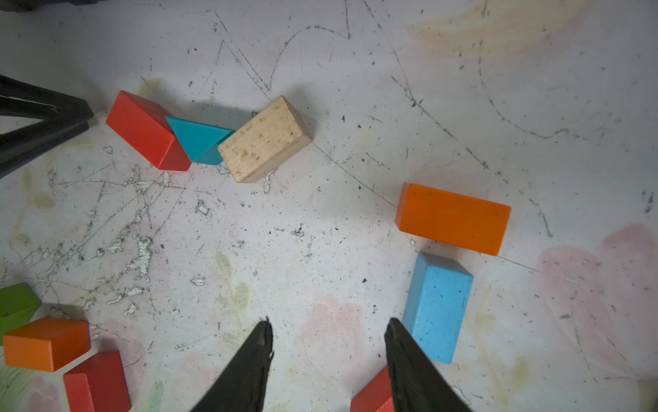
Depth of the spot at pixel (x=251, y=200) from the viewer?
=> 198 mm.
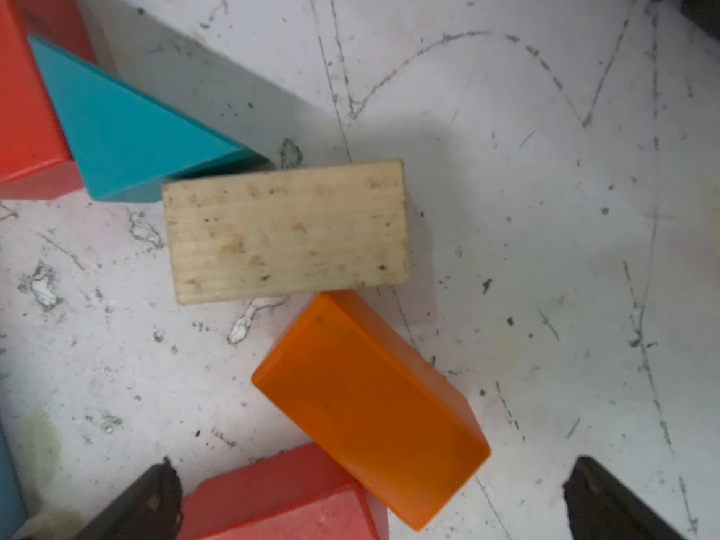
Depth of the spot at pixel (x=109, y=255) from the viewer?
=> 134 mm.
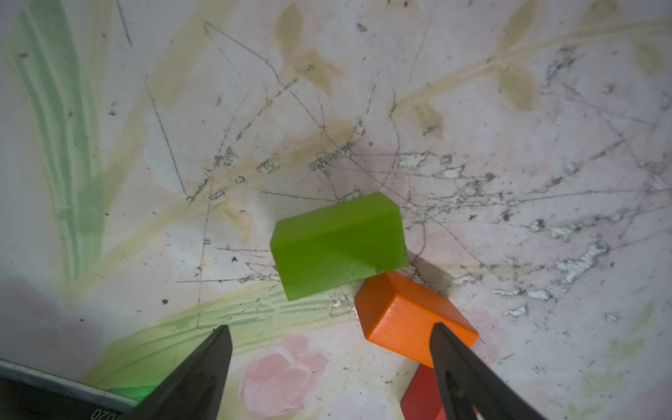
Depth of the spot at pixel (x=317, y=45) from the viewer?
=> 110 mm.
